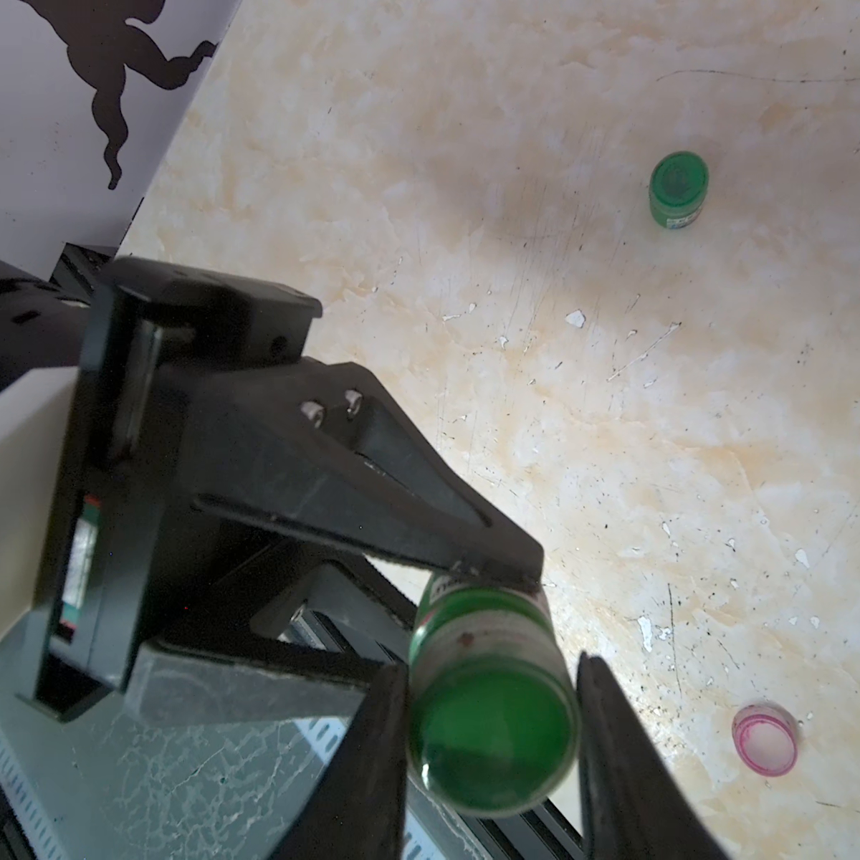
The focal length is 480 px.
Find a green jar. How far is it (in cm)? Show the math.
Pixel: (496, 706)
Opposite edges: (411, 695), (576, 696)
Span in the image = √((576 - 411)² + (696 - 695)²) = 165 px
Actual span ≈ 2.9 cm
Depth = focal length · actual span / span in the image = 480 · 2.9 / 165 = 8.4 cm
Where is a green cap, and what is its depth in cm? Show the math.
Pixel: (682, 171)
Opposite edges: (648, 189), (706, 189)
Span in the image = 706 - 648 = 58 px
Actual span ≈ 3.3 cm
Depth = focal length · actual span / span in the image = 480 · 3.3 / 58 = 27.3 cm
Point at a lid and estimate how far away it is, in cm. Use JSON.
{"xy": [763, 729], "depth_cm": 29.2}
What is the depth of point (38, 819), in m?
0.520
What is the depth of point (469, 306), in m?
0.373
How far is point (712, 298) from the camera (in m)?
0.314
